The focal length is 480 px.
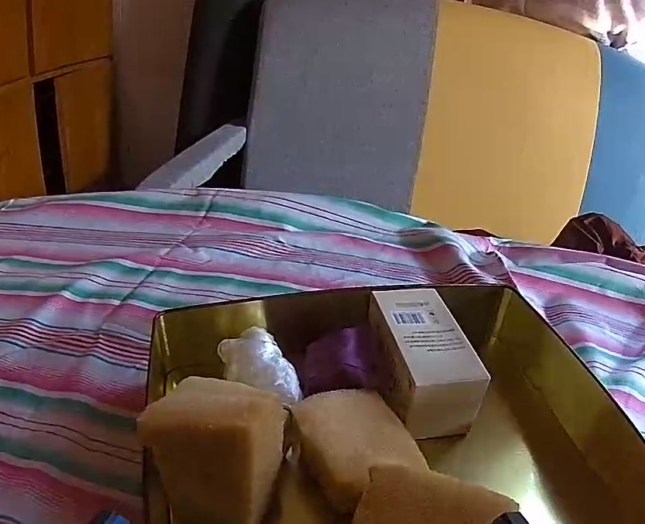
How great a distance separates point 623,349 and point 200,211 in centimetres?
48.4

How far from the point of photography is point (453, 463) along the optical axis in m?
0.269

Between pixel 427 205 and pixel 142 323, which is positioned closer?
pixel 142 323

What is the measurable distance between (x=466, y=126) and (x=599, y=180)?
32.8 cm

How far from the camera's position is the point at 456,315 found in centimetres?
36.8

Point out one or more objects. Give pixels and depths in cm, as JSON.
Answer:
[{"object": "white cardboard box", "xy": [429, 375], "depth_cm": 26.7}]

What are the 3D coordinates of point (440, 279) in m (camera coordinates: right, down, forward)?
(0.118, 0.015, 0.472)

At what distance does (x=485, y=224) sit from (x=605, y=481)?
0.821m

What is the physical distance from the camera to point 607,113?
906 mm

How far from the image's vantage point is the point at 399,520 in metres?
0.170

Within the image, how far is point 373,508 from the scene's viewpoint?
0.173 m

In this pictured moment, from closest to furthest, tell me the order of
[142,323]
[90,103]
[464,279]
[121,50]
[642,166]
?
[142,323] → [464,279] → [642,166] → [90,103] → [121,50]

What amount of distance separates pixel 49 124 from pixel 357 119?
72.3cm

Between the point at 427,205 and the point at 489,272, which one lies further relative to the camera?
the point at 427,205

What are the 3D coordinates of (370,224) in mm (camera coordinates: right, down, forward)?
(56, -45, 557)

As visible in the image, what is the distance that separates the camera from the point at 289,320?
335mm

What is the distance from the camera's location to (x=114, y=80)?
1268 millimetres

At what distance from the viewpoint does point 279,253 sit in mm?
489
